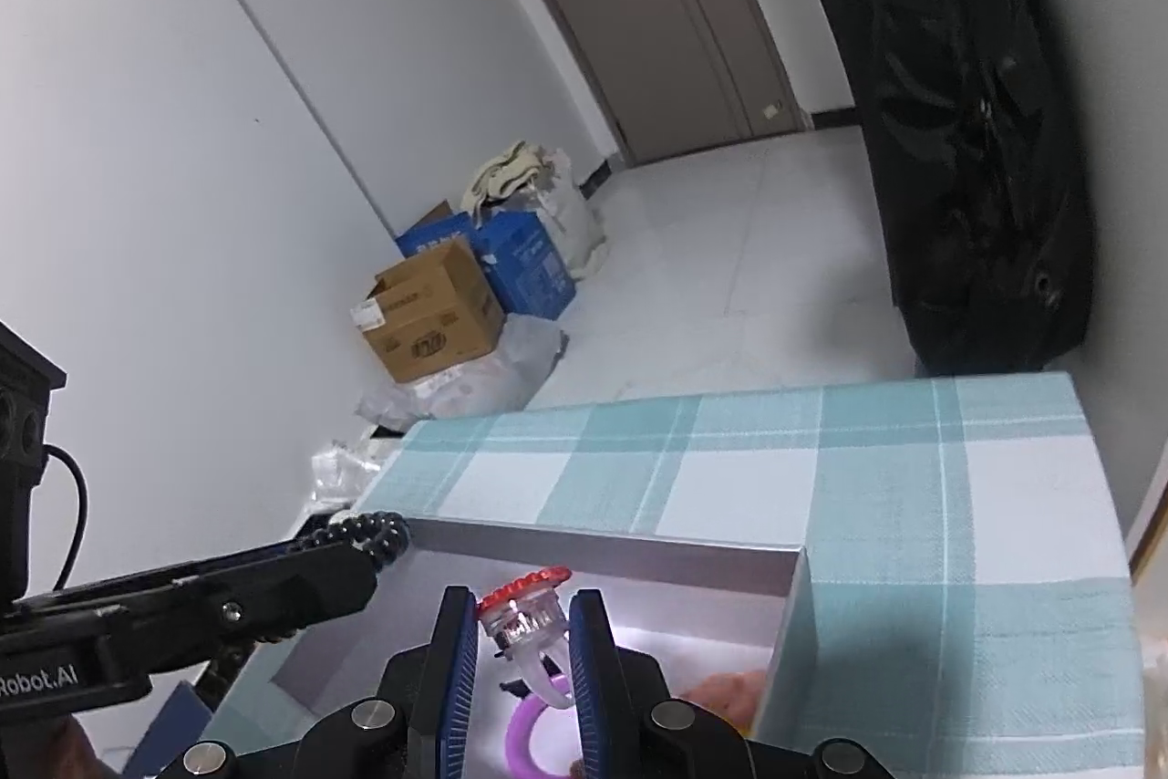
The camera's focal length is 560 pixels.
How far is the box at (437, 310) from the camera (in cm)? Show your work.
True span ≈ 29.3 cm
Edge pixels: (370, 345), (488, 285)
Span in pixels = √((488 − 370)² + (345 − 285)²) = 132 px
Depth = focal length × true span / span in pixels = 560 × 29.3 / 132 = 124.3 cm
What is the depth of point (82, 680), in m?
0.08
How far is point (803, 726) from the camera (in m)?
0.16
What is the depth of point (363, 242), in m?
1.27
